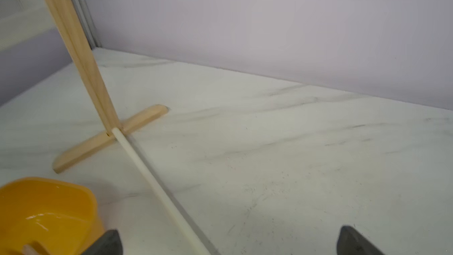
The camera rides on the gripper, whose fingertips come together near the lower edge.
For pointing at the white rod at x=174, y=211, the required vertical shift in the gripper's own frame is down.
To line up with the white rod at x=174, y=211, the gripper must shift left.
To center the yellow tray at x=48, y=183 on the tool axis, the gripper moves 0.246 m to the left and 0.132 m down.
